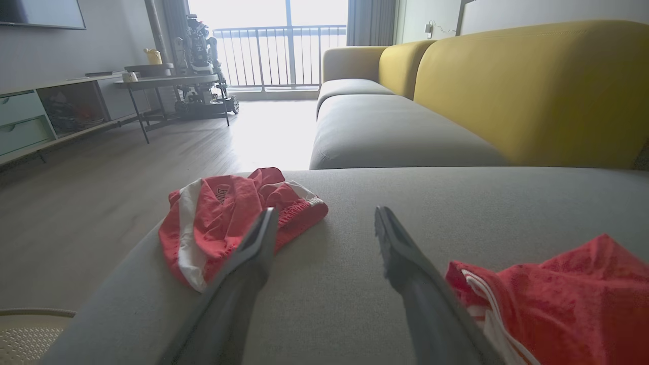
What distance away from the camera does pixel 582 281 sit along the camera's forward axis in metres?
0.198

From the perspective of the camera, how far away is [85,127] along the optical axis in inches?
70.73

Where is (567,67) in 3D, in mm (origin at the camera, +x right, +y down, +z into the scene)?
(579, -255, 550)

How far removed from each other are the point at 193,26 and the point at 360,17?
6.334 ft

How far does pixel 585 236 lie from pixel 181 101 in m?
3.076

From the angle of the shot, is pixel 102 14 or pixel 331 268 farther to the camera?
pixel 102 14

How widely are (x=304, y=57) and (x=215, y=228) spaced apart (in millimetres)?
3561

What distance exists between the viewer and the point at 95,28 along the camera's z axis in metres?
2.067

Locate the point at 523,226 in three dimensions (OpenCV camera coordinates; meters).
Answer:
(0.261, 0.066, 0.314)

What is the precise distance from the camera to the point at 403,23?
8.530ft

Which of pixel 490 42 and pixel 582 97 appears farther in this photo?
pixel 490 42

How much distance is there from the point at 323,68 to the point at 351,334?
2.737 meters

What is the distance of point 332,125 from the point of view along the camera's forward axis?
35.59 inches

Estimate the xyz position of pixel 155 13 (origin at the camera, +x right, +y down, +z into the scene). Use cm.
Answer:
(-175.9, -172.0, 254.3)

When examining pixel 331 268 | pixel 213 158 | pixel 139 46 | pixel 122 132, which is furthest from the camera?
pixel 139 46

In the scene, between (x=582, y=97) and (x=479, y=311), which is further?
(x=582, y=97)

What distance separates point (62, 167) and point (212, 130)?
104.1cm

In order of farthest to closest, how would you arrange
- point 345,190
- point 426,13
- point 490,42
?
point 426,13
point 490,42
point 345,190

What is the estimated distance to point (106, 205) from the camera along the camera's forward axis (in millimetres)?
1148

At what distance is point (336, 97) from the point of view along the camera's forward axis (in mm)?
1452

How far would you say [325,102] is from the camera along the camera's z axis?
1.454 meters

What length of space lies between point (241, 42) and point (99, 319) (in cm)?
379.3

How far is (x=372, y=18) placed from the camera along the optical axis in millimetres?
3043
